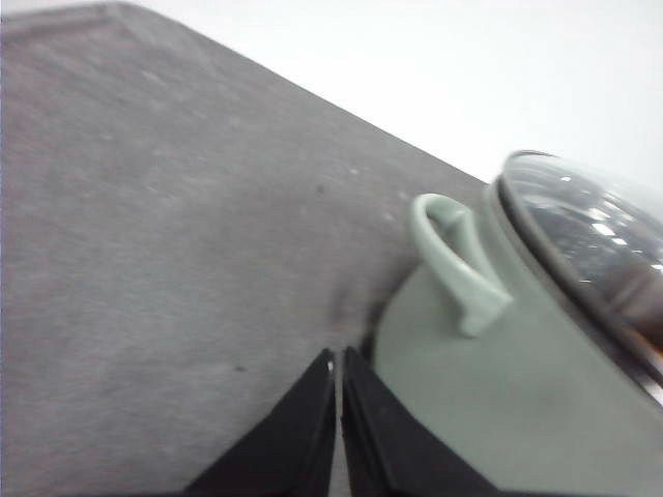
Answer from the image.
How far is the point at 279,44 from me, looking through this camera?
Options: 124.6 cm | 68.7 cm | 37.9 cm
68.7 cm
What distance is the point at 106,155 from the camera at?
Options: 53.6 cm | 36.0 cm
36.0 cm
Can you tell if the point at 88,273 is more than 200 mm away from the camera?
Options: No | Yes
Yes
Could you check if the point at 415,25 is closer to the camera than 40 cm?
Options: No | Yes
No
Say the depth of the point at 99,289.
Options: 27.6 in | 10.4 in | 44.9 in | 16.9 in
10.4 in
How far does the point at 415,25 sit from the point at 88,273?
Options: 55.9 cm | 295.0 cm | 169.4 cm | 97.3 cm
55.9 cm
